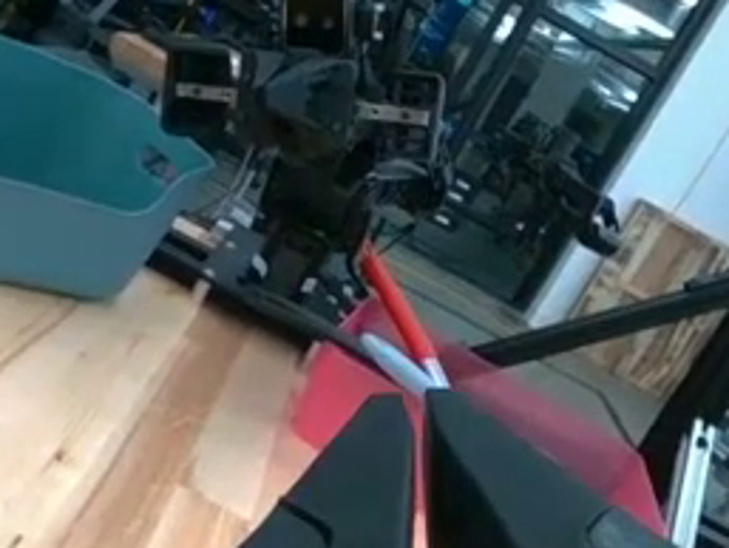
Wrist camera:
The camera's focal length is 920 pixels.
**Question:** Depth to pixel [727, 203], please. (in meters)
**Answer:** 4.666 meters.

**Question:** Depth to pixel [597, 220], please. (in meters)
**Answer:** 1.885 meters.

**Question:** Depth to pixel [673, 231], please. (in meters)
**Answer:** 4.757 meters.

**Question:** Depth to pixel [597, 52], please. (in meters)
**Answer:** 4.747 meters.

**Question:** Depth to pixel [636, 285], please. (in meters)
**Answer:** 4.851 meters.

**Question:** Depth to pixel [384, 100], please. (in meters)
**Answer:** 0.661 meters.

